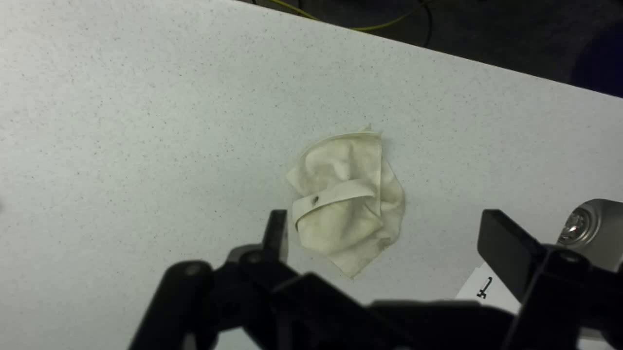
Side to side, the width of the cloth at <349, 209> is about 15.7 centimeters.
